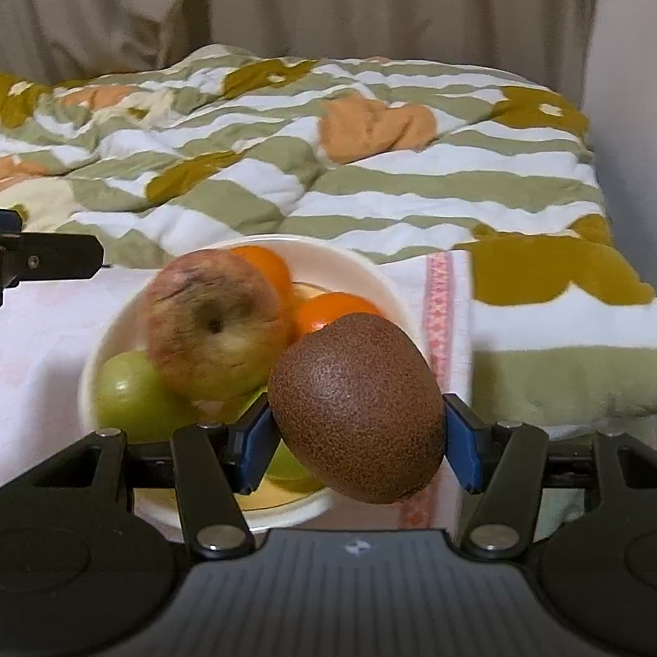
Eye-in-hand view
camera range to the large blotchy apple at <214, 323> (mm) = 201
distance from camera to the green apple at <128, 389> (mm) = 215
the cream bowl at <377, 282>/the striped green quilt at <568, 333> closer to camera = cream bowl
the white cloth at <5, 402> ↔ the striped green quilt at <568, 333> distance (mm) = 476
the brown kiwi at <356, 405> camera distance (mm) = 115
